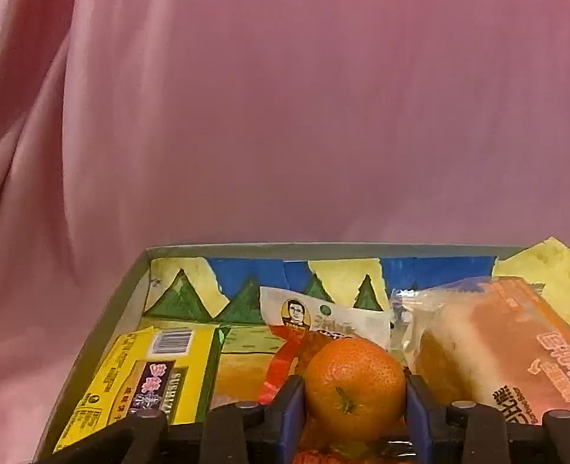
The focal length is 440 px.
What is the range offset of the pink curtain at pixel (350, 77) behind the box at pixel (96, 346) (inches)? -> Around 3.8 inches deeper.
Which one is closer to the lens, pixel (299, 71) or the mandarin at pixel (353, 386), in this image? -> the mandarin at pixel (353, 386)
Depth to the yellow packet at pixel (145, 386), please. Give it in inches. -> The depth is 5.8 inches.
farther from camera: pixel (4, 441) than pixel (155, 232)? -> No.
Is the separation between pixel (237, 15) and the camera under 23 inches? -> Yes.
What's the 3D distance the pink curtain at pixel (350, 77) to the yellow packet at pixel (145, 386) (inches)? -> Roughly 9.5 inches in a straight line.
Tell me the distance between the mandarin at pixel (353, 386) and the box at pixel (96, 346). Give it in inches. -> I'd say 5.4 inches.
